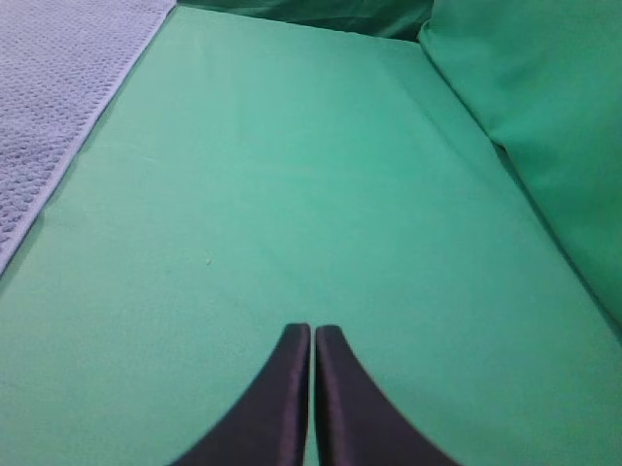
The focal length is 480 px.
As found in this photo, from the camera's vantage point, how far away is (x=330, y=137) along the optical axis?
1.439ft

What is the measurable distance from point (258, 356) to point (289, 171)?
174 millimetres

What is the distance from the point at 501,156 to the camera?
1.509 feet

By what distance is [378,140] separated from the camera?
1.473 feet

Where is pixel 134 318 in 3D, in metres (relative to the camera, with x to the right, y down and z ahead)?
(-0.095, 0.053, 0.262)

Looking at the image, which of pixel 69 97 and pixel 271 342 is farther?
pixel 69 97

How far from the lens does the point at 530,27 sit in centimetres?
43.4

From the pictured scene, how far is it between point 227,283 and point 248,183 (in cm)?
10.2

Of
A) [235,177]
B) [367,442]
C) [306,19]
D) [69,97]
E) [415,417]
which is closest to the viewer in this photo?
[367,442]

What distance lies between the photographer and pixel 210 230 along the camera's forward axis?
0.322 m

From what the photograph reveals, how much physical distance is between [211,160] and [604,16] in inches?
12.09

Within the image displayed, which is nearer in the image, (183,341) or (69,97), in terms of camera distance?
(183,341)

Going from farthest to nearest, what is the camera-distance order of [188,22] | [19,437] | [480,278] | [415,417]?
[188,22] > [480,278] > [415,417] > [19,437]

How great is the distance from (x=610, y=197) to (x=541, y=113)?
0.111 meters

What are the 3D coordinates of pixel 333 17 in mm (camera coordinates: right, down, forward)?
(34, -286, 678)

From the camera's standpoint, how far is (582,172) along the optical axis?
34.6cm

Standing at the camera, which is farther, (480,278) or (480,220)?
(480,220)

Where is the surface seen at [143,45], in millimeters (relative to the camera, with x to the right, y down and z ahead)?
(-179, -190, 521)

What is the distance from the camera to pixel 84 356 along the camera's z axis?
0.240m

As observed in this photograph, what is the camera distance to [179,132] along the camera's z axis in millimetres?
405

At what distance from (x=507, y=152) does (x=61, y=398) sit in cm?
39.7

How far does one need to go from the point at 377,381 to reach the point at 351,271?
7.8 centimetres

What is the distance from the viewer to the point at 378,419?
3.07 inches
